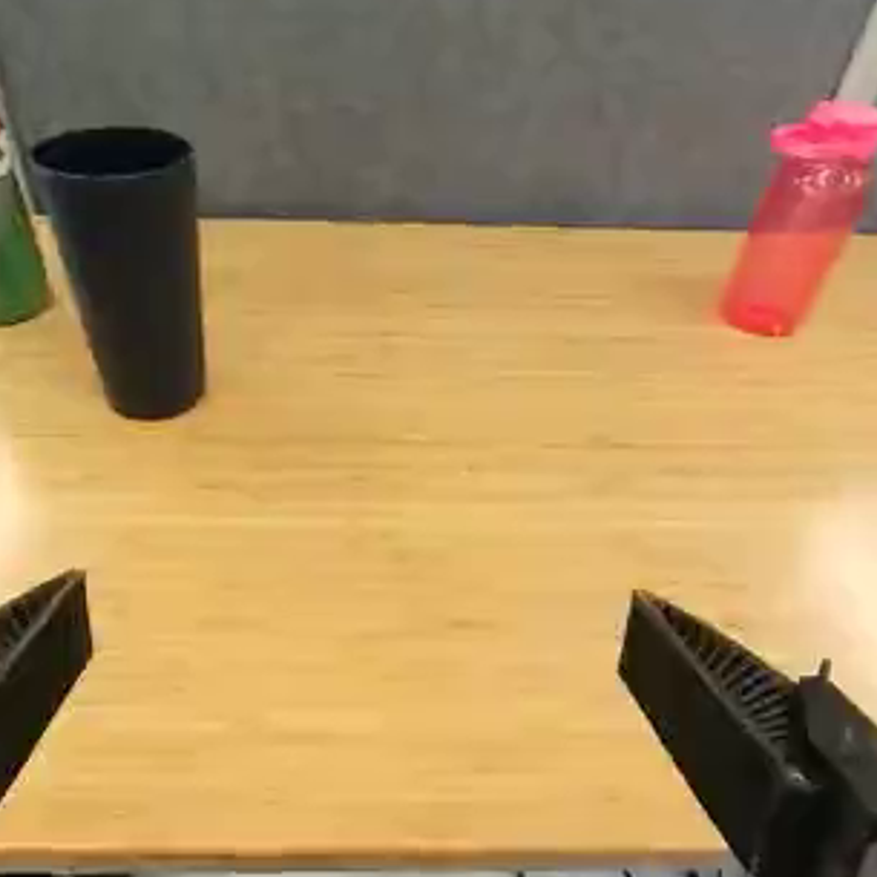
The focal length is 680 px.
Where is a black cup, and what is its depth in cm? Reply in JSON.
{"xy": [113, 185], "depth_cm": 36.1}
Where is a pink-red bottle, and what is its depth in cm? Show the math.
Pixel: (818, 194)
Endpoints: (761, 203), (849, 231)
Span in pixels = sqrt((849 - 761)^2 + (231 - 203)^2) = 92 px
Physical span: about 6.7 cm
Depth = focal length * physical span / span in pixels = 680 * 6.7 / 92 = 49.5 cm
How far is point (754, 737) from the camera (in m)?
0.124
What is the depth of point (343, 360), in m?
0.540
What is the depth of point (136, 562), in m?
0.391
